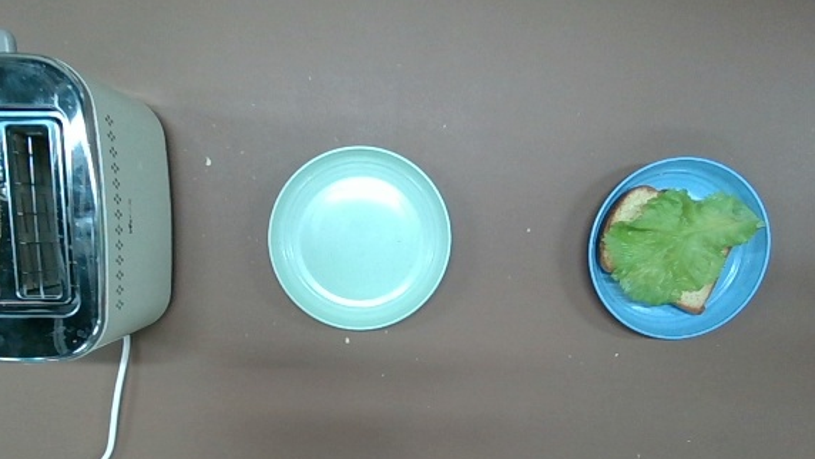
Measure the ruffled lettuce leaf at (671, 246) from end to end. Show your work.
True span ≈ 15.1 cm
Opposite edges: (618, 282), (740, 201)
Span in the image = sqrt((740 - 618)^2 + (282 - 201)^2) = 146 px
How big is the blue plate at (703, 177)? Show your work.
True span ≈ 19.9 cm
Opposite edges: (613, 314), (745, 182)
Span in the image = sqrt((745 - 613)^2 + (314 - 182)^2) = 187 px
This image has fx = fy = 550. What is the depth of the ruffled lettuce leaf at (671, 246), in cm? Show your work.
Distance = focal length * true span / span in the image = 550 * 15.1 / 146 = 56.9 cm
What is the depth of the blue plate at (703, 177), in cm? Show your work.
Distance = focal length * true span / span in the image = 550 * 19.9 / 187 = 58.5 cm
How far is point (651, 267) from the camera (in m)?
0.590
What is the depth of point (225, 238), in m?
0.626
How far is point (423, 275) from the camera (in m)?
0.614
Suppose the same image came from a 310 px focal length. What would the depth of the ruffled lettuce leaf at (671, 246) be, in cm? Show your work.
Distance = focal length * true span / span in the image = 310 * 15.1 / 146 = 32.1 cm
